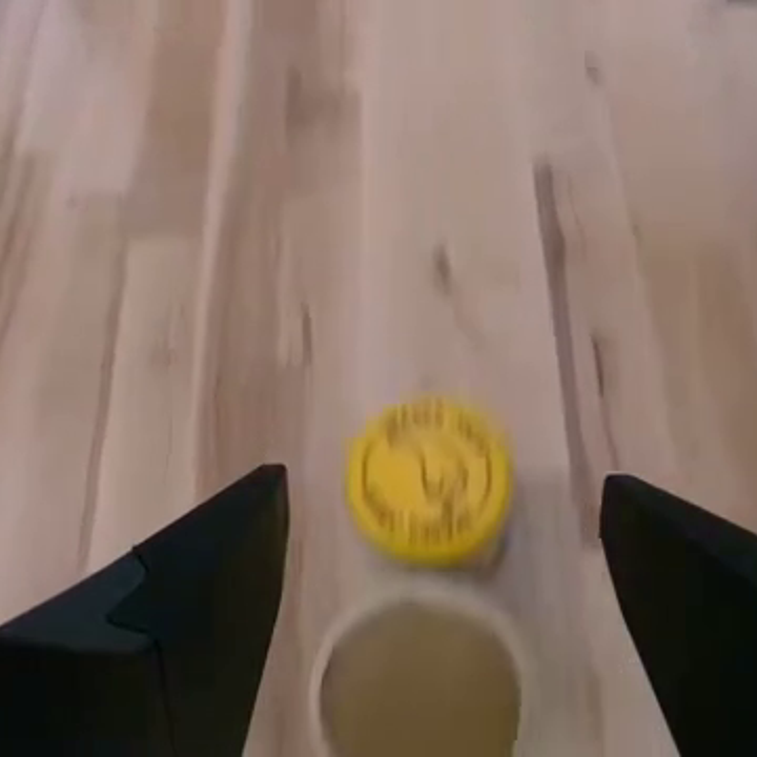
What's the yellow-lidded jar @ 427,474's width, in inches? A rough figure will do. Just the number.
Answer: 2
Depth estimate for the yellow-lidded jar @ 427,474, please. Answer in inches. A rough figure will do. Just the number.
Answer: 8
